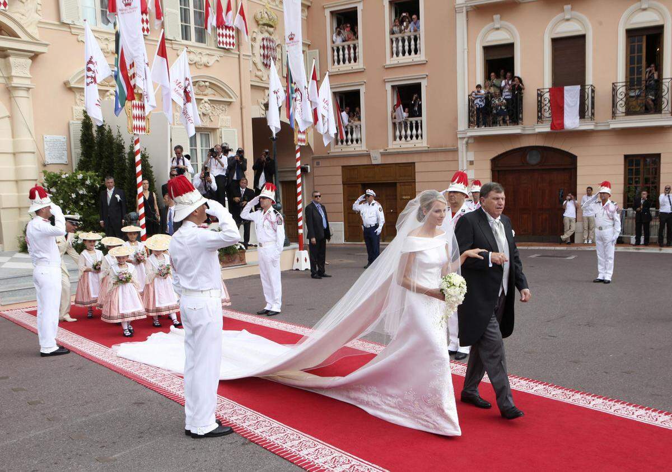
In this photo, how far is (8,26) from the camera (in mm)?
13172

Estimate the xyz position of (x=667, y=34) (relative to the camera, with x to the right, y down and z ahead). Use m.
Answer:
(10.35, -6.29, 18.48)

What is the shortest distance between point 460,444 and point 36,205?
567 cm

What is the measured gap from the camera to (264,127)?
2262 centimetres

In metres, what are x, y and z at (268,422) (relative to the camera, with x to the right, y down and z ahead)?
(-0.57, 1.56, 4.96)

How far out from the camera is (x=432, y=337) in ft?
15.5

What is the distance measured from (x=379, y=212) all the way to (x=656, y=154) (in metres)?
10.2

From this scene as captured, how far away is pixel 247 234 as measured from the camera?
51.5 feet

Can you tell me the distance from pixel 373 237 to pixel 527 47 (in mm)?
9984

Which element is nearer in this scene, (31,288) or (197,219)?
(197,219)

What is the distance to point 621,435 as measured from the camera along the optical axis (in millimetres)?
4504

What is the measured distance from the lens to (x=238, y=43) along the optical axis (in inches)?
735

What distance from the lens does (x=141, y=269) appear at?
366 inches

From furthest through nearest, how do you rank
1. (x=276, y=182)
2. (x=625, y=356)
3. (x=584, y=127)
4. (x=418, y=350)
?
(x=584, y=127)
(x=276, y=182)
(x=625, y=356)
(x=418, y=350)

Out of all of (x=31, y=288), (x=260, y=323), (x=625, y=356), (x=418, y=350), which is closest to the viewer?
(x=418, y=350)

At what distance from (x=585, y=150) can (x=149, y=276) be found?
1591cm

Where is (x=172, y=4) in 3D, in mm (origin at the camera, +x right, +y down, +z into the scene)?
(-4661, -6581, 16859)

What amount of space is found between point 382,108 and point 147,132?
12831mm

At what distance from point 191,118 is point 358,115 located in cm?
1114

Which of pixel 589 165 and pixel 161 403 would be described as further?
pixel 589 165

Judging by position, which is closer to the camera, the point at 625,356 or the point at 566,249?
the point at 625,356

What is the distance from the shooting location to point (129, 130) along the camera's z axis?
11383 mm

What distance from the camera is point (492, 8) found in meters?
20.5
